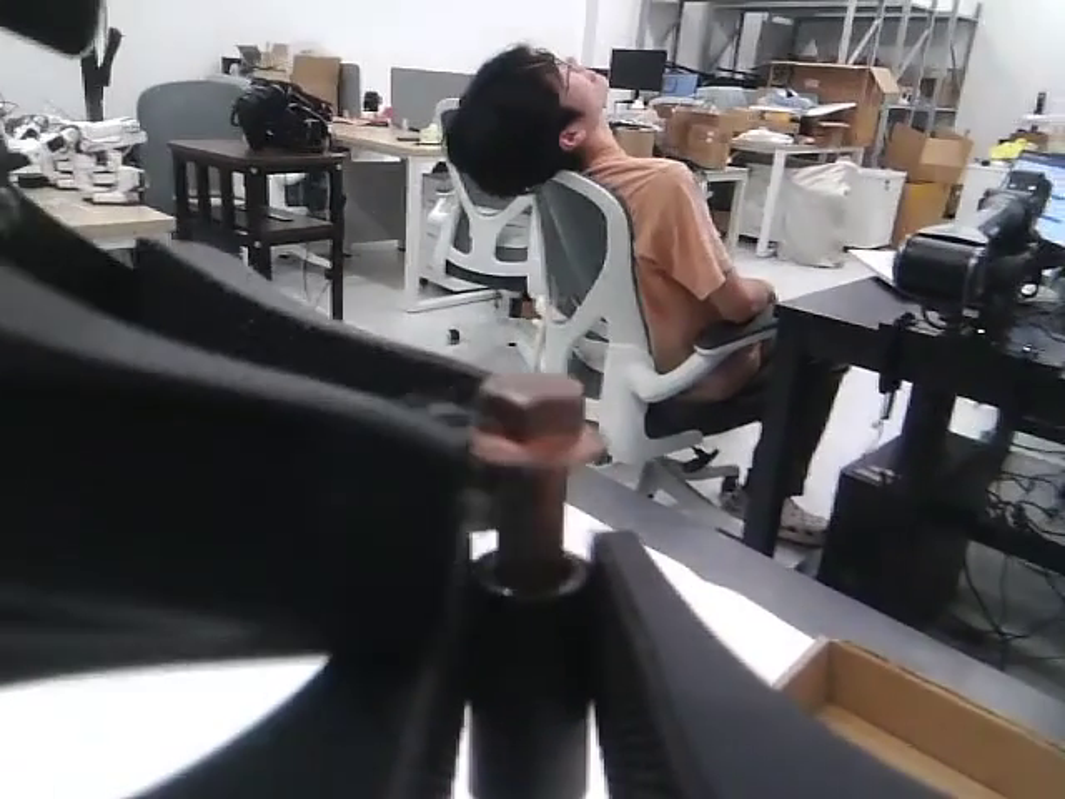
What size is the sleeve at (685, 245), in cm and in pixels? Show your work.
Actual span ≈ 22.7 cm
Edges: (651, 186), (713, 292)
Span in pixels = √((713 - 651)² + (292 - 186)²) = 123 px
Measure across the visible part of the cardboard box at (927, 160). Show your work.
Actual span ≈ 26.8 cm
Edges: (925, 180), (932, 133)
Span in pixels = √((932 - 925)² + (180 - 133)²) = 48 px
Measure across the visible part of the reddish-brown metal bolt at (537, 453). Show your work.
Actual span ≈ 2.9 cm
Edges: (537, 375), (537, 591)
Span in pixels = 591 - 375 = 216 px
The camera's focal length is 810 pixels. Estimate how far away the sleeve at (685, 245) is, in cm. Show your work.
Depth = focal length · actual span / span in pixels = 810 · 22.7 / 123 = 149.5 cm
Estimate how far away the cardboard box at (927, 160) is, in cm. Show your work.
Depth = focal length · actual span / span in pixels = 810 · 26.8 / 48 = 452.2 cm
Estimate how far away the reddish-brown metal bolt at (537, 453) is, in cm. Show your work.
Depth = focal length · actual span / span in pixels = 810 · 2.9 / 216 = 10.9 cm
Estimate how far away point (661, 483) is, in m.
2.079
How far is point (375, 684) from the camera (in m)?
0.077
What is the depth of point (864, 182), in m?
4.616
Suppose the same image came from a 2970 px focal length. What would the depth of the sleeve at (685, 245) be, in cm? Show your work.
Depth = focal length · actual span / span in pixels = 2970 · 22.7 / 123 = 548.1 cm
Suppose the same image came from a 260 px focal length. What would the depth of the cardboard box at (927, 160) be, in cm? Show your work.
Depth = focal length · actual span / span in pixels = 260 · 26.8 / 48 = 145.2 cm
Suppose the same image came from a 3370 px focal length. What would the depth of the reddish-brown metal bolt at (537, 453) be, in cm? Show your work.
Depth = focal length · actual span / span in pixels = 3370 · 2.9 / 216 = 45.2 cm
